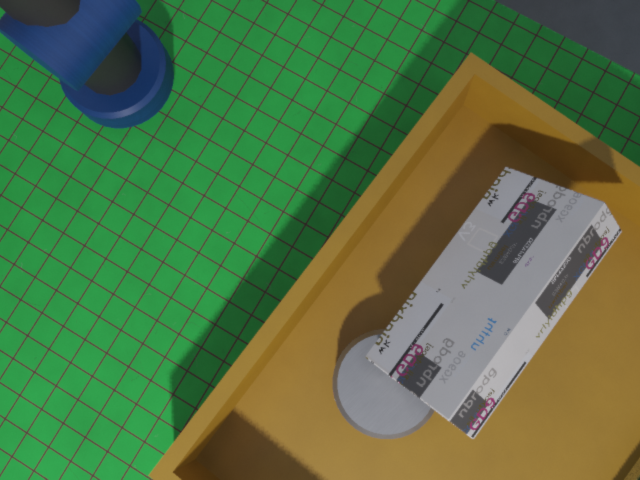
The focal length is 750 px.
Calculate the distance from the box seen at (494, 296) to the spot at (108, 53). In meters, please. Format: JSON
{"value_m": 0.336}
Is it the case that the spot at (40, 159) is closer to the camera than the spot at (108, 53)? Format: JSON
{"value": false}
How far is the box seen at (494, 296) from me, looking through this camera (meters)? Format: JSON
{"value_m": 0.522}
Range to the spot at (605, 405) (meters)? Format: JSON
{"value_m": 0.605}
Estimate the distance that separates the spot at (399, 340) and the spot at (616, 242). In meters, please. Format: JSON
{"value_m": 0.215}
Quick one: depth of the spot at (394, 388) (meters)? Format: JSON
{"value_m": 0.584}
